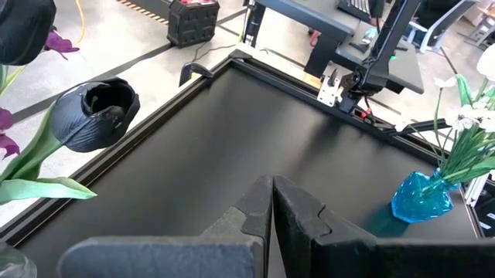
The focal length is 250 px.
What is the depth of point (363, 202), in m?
0.521
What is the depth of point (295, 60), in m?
2.879
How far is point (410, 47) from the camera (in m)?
1.267
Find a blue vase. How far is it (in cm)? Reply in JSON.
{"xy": [421, 201], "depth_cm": 46.2}
